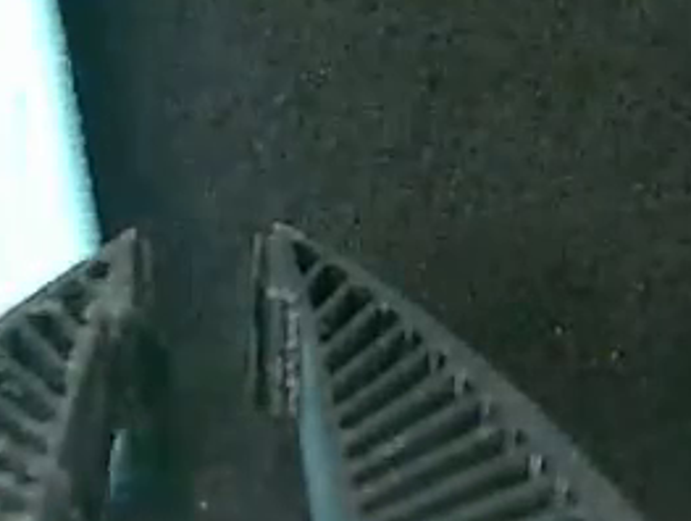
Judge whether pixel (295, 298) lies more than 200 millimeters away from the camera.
No.

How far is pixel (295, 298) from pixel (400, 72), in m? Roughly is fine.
0.08 meters.

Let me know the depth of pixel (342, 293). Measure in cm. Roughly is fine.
13 centimeters.

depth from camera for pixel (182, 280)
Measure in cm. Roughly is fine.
18 centimeters.

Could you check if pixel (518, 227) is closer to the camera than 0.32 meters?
Yes.

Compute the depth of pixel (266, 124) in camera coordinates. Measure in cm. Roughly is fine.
19 centimeters.

